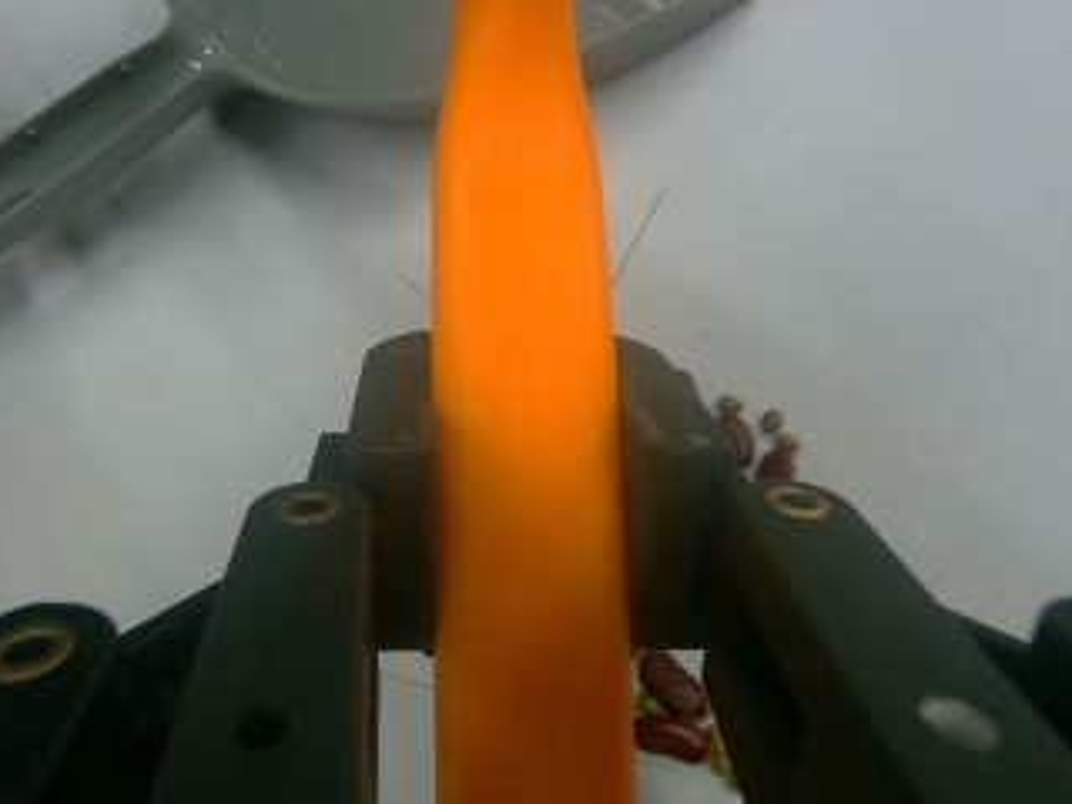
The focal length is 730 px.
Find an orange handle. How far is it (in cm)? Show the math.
Pixel: (530, 597)
Edge pixels: (437, 402), (614, 401)
Apparent size = sqrt((614 - 437)^2 + (402 - 401)^2) = 177 px
Actual size ≈ 1.7 cm
Distance from the camera = focal length * actual size / apparent size = 730 * 1.7 / 177 = 7.0 cm
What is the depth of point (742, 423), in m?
0.178
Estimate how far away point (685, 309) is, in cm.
19.2
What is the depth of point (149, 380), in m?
0.218
